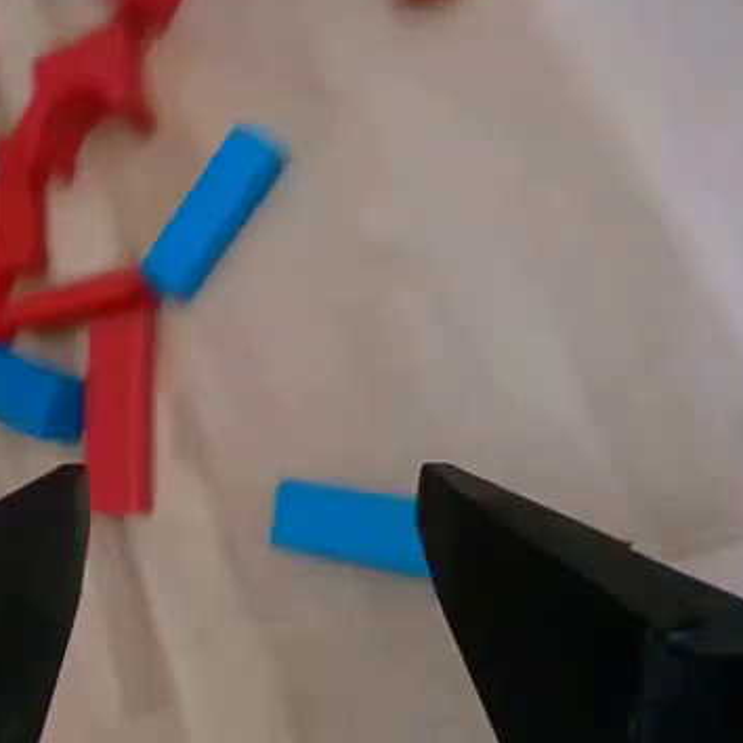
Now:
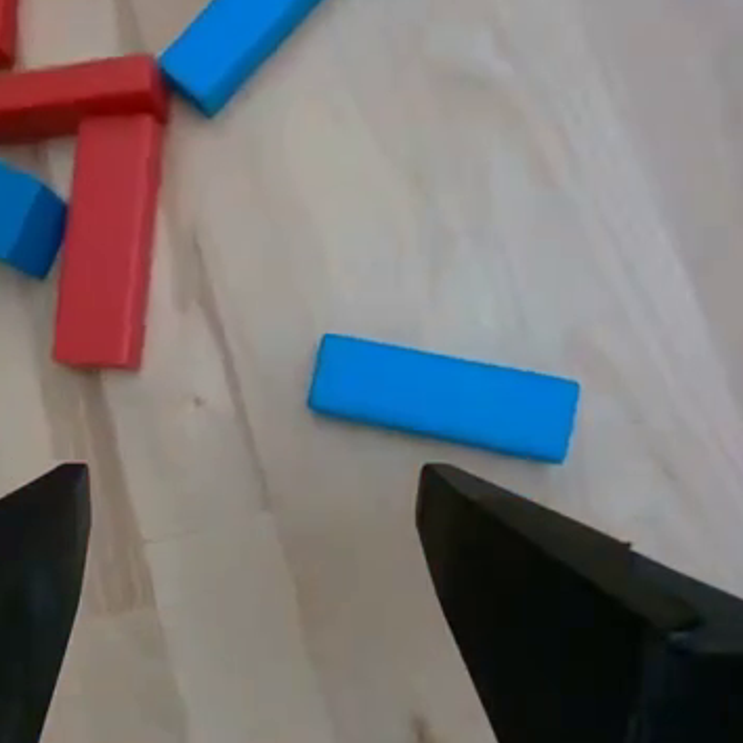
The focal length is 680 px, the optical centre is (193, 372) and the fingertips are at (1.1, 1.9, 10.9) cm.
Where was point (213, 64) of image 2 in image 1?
[183, 260]
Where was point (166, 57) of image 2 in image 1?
[149, 259]
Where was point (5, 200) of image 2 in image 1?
[36, 389]
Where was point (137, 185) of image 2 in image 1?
[133, 366]
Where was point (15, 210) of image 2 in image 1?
[44, 396]
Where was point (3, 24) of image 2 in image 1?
[34, 248]
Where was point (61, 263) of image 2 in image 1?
[87, 430]
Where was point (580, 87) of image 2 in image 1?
[471, 253]
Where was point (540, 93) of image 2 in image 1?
[441, 259]
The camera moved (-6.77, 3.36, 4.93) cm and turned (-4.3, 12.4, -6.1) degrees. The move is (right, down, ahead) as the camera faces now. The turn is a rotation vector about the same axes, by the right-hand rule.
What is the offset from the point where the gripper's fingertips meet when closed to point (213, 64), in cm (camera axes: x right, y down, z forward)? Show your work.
In image 1: (183, 260)
Lens distortion: small
With the camera's turn undone = (183, 260) rotated by (4.3, -12.4, 6.1) degrees = (47, 195)
Shift in x = 47 - 213 = -166 px
Pixels from centre = 47 - 193 = -146 px
Depth = (focal length * move right - pixels from centre * move ahead) / shift = (680 * (-6.77) - (-146) * 4.93) / (-166) = (-4603.6 - (-719.78)) / (-166) = -3883.82 / (-166) = 23.4 cm
Right of the camera = (x - centre x) * depth / focal length = (213 - 193) * 23.4 / 680 = 0.7 cm
Down from the camera = (y - centre y) * depth / focal length = (64 - 372) * 23.4 / 680 = -10.6 cm
Offset = (right, down, depth) - fingertips = (0.7, -10.6, 23.4) - (1.1, 1.9, 10.9) = (-0.4, -12.5, 12.5) cm
Would closing now pinch that exact spot? no
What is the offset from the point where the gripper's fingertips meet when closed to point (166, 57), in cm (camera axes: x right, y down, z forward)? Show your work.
In image 1: (149, 259)
Lens distortion: small
With the camera's turn undone = (149, 259) rotated by (4.3, -12.4, 6.1) degrees = (11, 188)
Shift in x = 11 - 166 = -155 px
Pixels from centre = 11 - 193 = -182 px
Depth = (focal length * move right - pixels from centre * move ahead) / shift = (680 * (-6.77) - (-182) * 4.93) / (-155) = (-4603.6 - (-897.26)) / (-155) = -3706.34 / (-155) = 23.9 cm
Right of the camera = (x - centre x) * depth / focal length = (166 - 193) * 23.9 / 680 = -0.9 cm
Down from the camera = (y - centre y) * depth / focal length = (57 - 372) * 23.9 / 680 = -11.1 cm
Offset = (right, down, depth) - fingertips = (-0.9, -11.1, 23.9) - (1.1, 1.9, 10.9) = (-2.0, -13.0, 13.0) cm
Would closing now pinch that exact spot? no
